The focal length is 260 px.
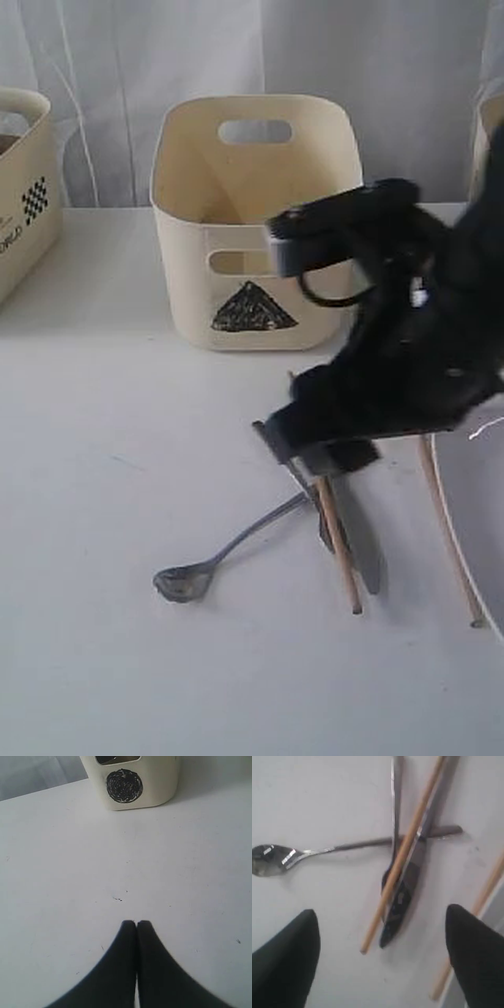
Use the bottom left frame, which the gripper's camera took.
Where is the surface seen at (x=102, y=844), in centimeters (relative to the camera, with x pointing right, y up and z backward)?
(-3.9, 6.4, -43.3)

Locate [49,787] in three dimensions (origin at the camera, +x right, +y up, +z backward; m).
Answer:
(-0.222, 0.276, -0.752)

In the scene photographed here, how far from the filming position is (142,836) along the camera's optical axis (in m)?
0.419

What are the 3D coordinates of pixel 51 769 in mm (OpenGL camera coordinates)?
(-207, 314, -719)

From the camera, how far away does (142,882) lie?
33.9 centimetres

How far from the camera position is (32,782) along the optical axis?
2.437 ft

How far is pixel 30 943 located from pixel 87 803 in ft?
1.156

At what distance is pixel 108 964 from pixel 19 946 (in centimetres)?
26.5

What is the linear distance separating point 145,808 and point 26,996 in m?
0.360

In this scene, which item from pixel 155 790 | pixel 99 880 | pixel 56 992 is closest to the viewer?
pixel 56 992

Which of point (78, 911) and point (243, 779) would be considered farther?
point (243, 779)

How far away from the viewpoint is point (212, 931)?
0.261m

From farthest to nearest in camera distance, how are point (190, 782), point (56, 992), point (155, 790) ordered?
1. point (190, 782)
2. point (155, 790)
3. point (56, 992)

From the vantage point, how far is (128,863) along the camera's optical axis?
0.376 meters

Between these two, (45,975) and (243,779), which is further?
(243,779)

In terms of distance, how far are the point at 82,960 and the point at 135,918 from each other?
0.238 feet

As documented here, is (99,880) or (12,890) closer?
(99,880)

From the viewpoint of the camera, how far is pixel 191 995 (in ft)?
0.211

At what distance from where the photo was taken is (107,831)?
18.16 inches

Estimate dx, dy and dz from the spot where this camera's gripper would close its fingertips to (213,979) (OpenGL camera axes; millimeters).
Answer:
(71, -58, -107)

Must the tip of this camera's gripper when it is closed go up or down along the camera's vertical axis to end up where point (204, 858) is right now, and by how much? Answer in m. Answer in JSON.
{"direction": "up", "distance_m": 0.058}

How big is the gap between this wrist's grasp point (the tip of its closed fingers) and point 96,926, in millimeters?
190

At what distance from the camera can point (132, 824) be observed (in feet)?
1.492

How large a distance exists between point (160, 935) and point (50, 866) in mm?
231

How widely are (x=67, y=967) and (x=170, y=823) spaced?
27.7cm

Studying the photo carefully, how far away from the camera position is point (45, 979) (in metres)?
0.273

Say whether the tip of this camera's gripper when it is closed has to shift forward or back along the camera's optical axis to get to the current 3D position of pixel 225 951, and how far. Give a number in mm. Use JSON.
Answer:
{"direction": "forward", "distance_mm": 123}
